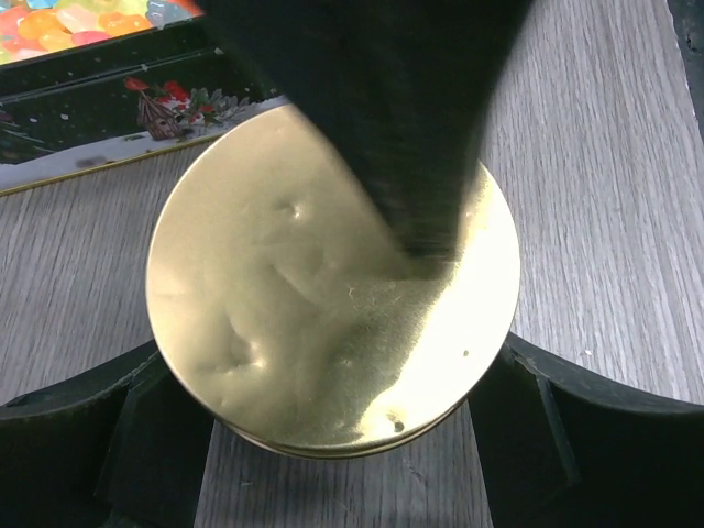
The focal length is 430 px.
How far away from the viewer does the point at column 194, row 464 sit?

114 millimetres

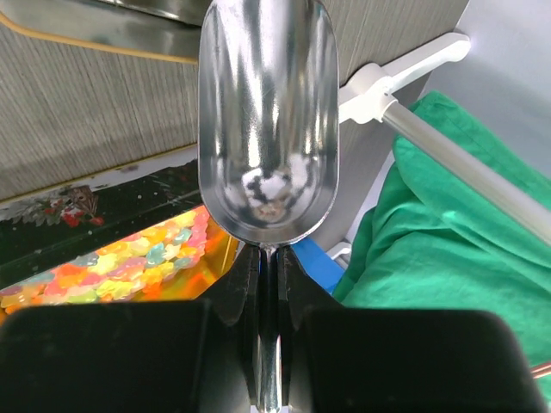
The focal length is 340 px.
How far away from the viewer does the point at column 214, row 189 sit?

131 millimetres

